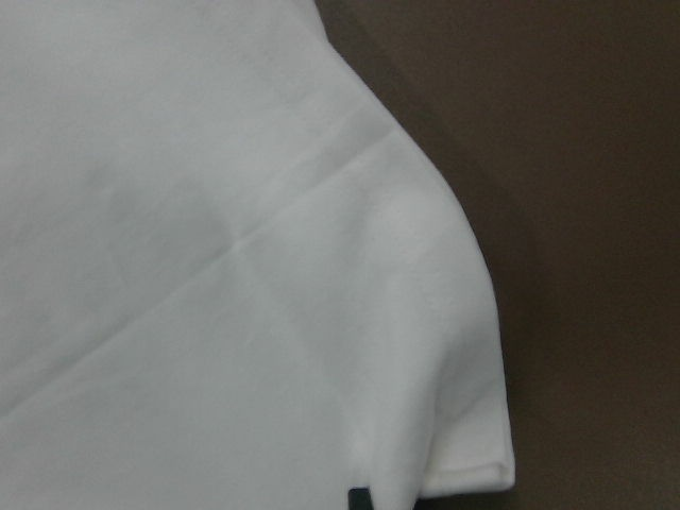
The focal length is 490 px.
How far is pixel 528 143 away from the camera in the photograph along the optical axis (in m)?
0.162

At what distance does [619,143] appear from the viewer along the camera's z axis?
0.528ft

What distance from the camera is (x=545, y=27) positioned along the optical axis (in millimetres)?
164

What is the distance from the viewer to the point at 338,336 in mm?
150

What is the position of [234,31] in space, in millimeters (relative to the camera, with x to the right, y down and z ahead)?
(-36, -75, 165)

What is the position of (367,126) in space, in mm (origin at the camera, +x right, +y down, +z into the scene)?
(8, -41, 158)

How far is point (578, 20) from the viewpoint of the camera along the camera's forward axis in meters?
0.164

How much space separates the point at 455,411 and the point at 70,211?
13.6cm

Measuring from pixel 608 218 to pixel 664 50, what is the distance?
60 mm

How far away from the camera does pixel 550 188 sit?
0.160 metres

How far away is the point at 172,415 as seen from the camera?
0.149 metres

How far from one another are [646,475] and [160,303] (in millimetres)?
161

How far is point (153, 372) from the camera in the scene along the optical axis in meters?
0.151

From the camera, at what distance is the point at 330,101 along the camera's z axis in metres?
0.161

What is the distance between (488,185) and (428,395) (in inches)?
2.76

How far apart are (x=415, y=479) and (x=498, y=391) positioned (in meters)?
0.039

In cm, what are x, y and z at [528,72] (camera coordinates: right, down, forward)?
(6.2, -6.0, 16.3)

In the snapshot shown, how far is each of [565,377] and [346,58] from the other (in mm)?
126
